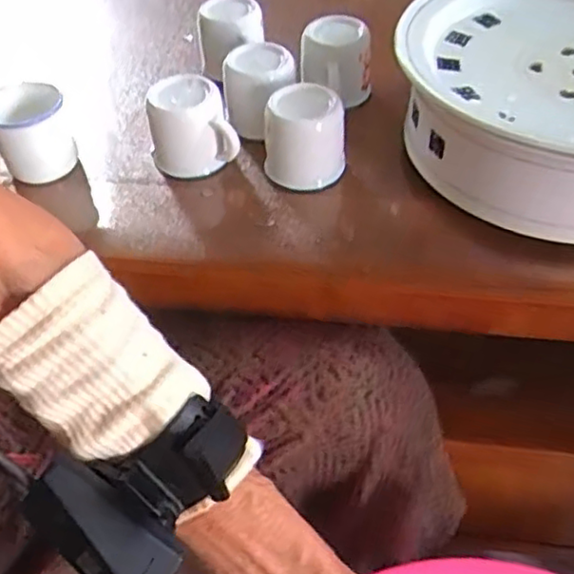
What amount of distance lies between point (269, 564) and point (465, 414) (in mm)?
275

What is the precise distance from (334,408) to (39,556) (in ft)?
0.68

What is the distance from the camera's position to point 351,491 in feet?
1.47

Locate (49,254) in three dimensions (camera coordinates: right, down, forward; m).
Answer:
(-0.104, -0.014, 0.283)

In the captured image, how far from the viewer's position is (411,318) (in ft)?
1.30

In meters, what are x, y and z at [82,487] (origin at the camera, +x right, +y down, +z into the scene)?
(-0.086, 0.084, 0.270)

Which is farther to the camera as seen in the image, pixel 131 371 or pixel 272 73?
pixel 272 73

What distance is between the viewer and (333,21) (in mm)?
505

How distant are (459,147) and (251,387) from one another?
0.18 m

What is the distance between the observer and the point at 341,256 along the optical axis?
1.320ft

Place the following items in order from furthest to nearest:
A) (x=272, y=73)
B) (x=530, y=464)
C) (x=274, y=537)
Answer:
(x=530, y=464)
(x=272, y=73)
(x=274, y=537)

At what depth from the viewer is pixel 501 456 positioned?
1.780 feet

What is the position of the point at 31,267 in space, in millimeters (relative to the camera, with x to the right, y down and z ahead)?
(-108, -8, 275)

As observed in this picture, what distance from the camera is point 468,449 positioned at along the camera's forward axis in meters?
0.54

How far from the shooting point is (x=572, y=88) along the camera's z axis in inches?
16.02

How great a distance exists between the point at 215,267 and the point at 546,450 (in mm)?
312

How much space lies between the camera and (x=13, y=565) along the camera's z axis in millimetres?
402

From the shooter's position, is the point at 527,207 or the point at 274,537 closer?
the point at 274,537

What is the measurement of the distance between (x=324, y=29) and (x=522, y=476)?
0.41 metres

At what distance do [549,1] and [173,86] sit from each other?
0.27m

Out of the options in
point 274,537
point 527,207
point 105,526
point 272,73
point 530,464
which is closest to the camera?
point 105,526

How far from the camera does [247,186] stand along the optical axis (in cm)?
45.8

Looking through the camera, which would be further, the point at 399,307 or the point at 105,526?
the point at 399,307
